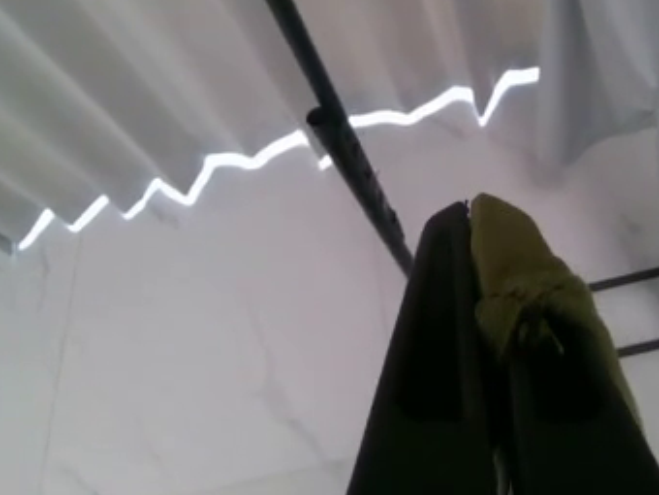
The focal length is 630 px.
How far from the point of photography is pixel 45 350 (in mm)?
1622

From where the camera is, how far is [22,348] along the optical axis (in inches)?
65.00

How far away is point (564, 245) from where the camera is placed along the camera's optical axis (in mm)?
1263

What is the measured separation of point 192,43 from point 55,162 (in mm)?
495

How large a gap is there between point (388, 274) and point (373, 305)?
7.9cm

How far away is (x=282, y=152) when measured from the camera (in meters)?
1.678

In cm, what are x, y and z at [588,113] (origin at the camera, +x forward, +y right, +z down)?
(88.0, 38.1, -19.8)

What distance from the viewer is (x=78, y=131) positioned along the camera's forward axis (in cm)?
153.4

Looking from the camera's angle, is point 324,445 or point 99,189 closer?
point 324,445

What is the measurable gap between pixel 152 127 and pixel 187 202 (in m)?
0.234

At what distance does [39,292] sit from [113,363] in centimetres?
35.4

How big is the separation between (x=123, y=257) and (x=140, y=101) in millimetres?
419

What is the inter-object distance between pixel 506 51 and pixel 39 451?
1.404m

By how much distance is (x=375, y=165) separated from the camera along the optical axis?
155.2 cm

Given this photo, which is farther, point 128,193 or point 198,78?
point 128,193

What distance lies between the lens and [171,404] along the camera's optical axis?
1.420 meters

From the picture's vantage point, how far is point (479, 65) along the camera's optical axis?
4.683ft

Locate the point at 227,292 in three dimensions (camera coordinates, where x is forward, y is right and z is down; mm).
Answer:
(1520, -233, 105)

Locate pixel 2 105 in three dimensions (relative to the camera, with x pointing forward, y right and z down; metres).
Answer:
(1.436, -0.691, -0.304)

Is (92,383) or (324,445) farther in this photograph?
(92,383)

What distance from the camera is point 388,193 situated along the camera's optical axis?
4.893 ft
